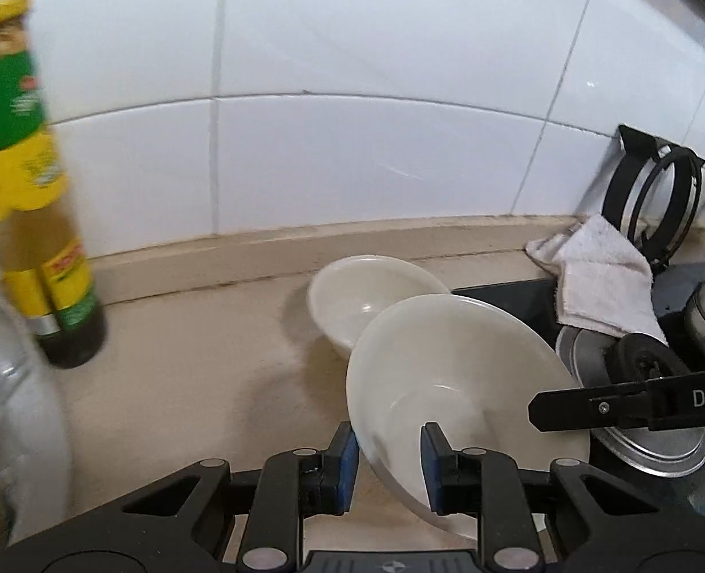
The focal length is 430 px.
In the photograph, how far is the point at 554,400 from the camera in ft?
0.543

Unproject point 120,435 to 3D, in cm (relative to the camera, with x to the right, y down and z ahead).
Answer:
(-16.4, 9.7, 25.1)

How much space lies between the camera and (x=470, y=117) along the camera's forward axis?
36.9 cm

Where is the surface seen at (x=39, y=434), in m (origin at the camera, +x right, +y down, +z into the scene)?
(-0.180, 0.076, 0.182)

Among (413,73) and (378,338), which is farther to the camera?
(413,73)

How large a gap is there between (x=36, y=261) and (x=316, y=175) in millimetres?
235

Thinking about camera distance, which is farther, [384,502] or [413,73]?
[413,73]

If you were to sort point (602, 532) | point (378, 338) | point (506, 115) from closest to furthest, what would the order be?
point (602, 532) < point (378, 338) < point (506, 115)

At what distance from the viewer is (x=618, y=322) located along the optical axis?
381mm

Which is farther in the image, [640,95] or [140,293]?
[640,95]

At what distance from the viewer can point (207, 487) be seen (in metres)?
0.080

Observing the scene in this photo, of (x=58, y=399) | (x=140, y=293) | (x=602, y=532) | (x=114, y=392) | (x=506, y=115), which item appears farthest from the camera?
(x=506, y=115)

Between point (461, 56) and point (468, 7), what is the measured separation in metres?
0.047

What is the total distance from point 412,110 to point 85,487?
38.3 cm

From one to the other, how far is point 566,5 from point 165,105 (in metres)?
0.363

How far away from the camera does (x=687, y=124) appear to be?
46.5cm

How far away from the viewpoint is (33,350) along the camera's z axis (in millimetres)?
222

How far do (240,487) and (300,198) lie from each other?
30.8cm

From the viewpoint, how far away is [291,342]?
33.8 cm

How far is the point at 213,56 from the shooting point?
0.857 feet

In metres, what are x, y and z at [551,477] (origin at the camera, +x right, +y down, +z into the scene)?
(0.047, 0.045, 0.085)

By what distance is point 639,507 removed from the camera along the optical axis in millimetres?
62

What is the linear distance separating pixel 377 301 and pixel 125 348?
0.216 metres
